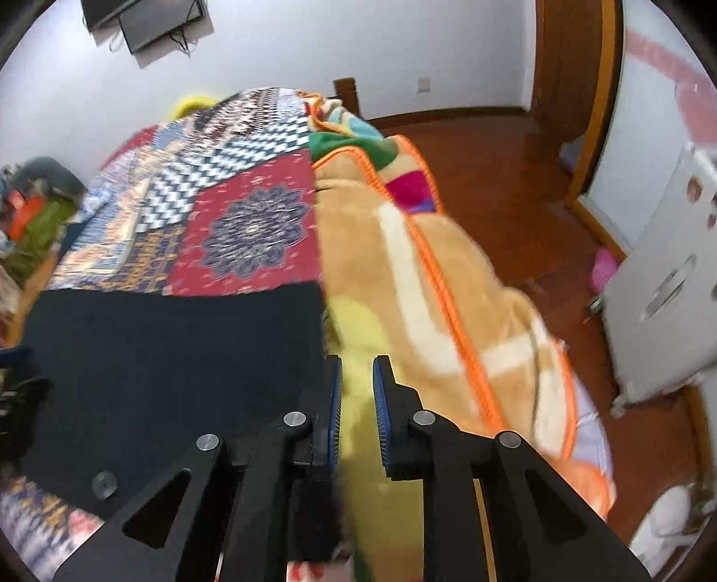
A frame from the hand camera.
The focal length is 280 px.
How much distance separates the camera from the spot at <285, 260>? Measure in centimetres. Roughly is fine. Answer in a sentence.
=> I'd say 25 centimeters.
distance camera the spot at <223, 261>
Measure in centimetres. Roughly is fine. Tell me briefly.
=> About 26 centimeters.
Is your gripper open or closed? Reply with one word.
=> Open
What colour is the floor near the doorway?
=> Reddish brown
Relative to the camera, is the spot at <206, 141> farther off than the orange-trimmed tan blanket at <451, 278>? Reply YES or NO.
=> YES
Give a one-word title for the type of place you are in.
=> Bedroom
